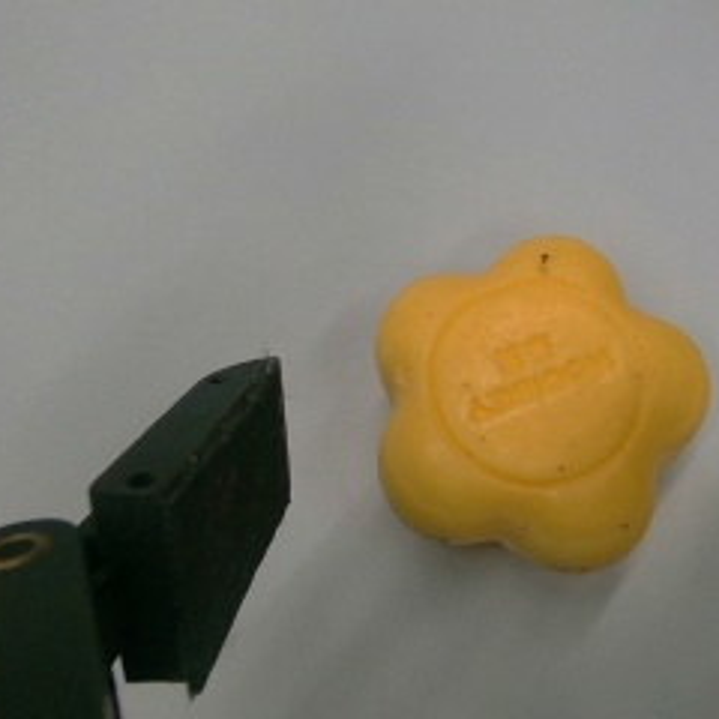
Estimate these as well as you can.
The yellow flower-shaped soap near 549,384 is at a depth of 11.5 cm.
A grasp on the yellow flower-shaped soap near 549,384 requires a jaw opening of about 5.9 cm.
